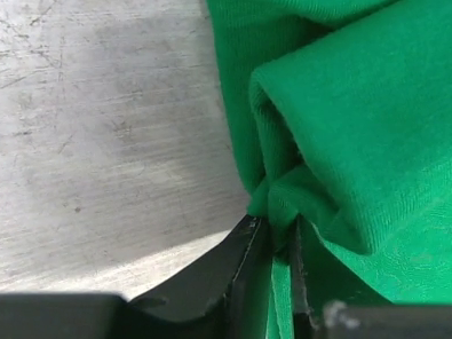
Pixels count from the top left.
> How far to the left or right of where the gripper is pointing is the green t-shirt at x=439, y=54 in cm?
3.6 cm right.
